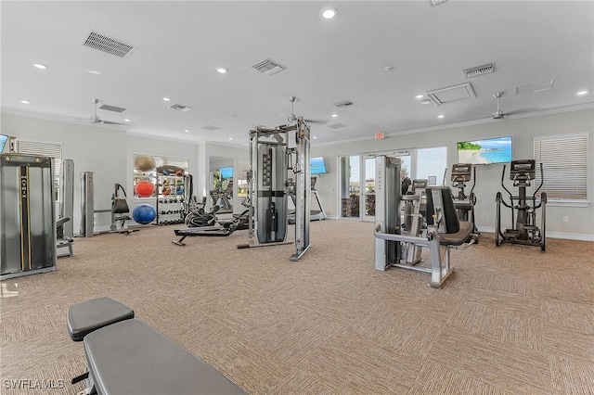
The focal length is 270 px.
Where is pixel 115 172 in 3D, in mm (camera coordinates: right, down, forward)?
(-5175, -701, 7762)

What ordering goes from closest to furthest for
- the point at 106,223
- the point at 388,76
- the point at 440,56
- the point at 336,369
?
1. the point at 336,369
2. the point at 440,56
3. the point at 388,76
4. the point at 106,223

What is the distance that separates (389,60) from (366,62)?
320mm

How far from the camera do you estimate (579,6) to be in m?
2.70

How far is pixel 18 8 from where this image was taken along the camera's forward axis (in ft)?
8.96

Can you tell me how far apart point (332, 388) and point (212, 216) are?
19.6ft

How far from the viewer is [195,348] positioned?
1927mm

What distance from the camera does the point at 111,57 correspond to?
3.72 meters

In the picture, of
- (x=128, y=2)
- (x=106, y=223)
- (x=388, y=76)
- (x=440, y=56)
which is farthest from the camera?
(x=106, y=223)

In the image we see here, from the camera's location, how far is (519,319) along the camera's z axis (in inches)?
91.0

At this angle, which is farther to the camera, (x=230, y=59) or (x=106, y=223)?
(x=106, y=223)

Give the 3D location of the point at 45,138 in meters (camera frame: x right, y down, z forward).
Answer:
(-6.05, -1.42, 6.54)

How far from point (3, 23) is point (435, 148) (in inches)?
342

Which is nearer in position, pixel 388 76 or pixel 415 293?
pixel 415 293

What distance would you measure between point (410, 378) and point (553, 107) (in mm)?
7185

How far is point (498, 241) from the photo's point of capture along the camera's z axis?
5.39 meters

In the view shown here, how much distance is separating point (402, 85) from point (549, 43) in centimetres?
191

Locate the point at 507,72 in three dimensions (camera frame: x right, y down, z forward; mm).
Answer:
(3243, -1926, 4199)

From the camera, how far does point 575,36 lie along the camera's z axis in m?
3.21

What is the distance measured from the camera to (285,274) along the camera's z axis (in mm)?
3527

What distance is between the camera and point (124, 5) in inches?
106

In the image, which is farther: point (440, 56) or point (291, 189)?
point (291, 189)

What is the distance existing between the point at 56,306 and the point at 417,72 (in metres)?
5.38
